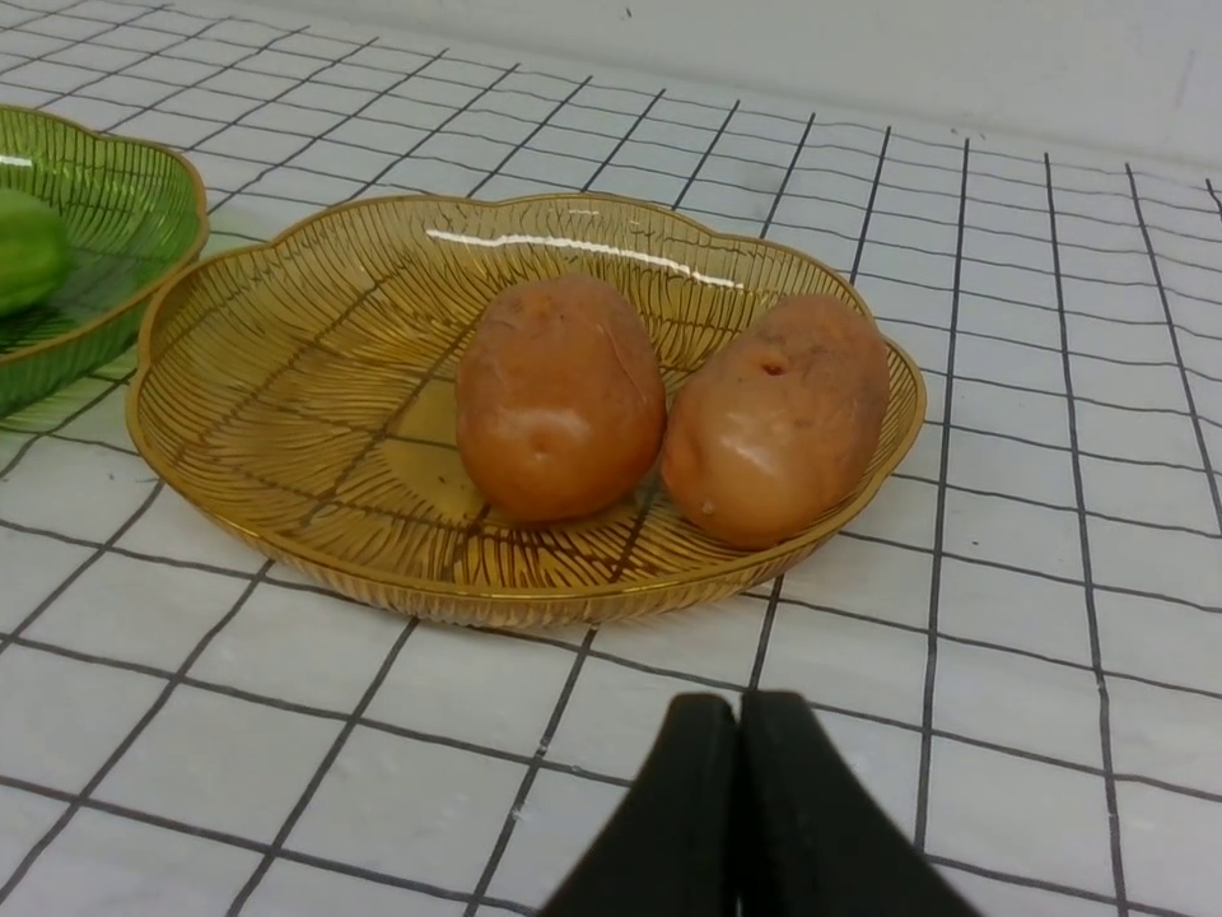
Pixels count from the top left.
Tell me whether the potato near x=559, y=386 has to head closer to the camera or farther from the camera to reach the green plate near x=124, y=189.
Farther.
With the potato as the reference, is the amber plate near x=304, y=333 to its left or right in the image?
Left.
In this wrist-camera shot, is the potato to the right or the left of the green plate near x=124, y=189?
Right.
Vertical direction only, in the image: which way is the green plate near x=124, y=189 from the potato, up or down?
Up.
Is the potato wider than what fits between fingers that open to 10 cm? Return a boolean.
False
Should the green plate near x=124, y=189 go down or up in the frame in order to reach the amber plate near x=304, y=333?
Down.
